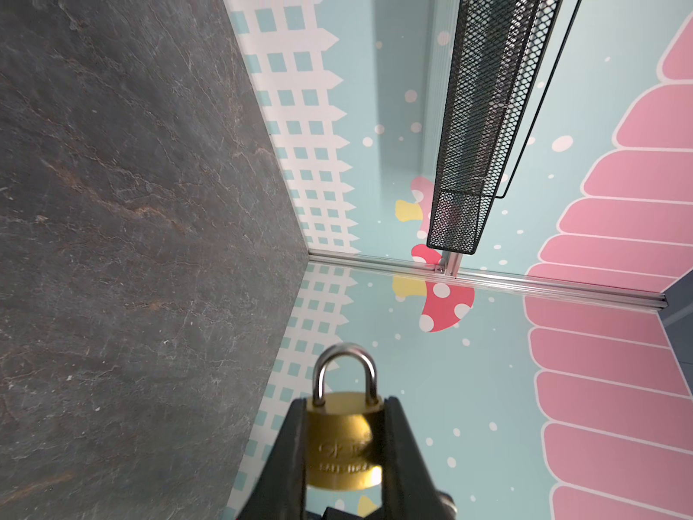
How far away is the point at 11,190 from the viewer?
0.22 m

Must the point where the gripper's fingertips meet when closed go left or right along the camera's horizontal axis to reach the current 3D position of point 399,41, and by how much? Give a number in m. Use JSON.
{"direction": "right", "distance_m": 0.087}

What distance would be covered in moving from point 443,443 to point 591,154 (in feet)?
2.02

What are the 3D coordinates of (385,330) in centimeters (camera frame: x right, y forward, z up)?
(10.8, 80.6, -18.1)

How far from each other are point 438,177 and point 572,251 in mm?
479

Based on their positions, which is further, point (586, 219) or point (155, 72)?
point (586, 219)

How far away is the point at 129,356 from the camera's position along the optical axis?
0.34m

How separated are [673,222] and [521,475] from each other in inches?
22.48

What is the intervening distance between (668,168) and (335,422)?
748 mm

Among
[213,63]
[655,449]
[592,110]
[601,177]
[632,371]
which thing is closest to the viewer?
[213,63]

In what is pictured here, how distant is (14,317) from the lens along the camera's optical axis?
233 mm

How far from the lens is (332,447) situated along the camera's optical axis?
7.6 centimetres

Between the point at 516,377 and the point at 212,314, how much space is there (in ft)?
2.28

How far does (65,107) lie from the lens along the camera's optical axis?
246mm

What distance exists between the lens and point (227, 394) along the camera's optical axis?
55.1 cm

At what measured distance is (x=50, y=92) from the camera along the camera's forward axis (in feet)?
0.77

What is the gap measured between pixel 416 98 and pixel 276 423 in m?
0.73

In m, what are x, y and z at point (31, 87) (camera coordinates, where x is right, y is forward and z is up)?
(-0.252, 0.223, 0.129)

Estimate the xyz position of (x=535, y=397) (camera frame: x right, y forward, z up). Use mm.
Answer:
(435, 684, -295)

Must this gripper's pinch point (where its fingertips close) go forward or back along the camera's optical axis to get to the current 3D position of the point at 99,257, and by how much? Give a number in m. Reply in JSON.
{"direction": "forward", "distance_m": 0.196}

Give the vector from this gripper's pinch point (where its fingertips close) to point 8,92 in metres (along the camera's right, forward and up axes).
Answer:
(-0.253, 0.115, 0.167)

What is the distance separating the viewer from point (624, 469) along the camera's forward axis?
0.60m

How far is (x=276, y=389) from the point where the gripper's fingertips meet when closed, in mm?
733

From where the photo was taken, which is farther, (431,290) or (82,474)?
(431,290)

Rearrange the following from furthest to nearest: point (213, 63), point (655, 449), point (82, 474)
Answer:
point (655, 449), point (213, 63), point (82, 474)

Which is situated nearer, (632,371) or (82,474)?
(82,474)

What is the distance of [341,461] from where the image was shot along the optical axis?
0.07 m
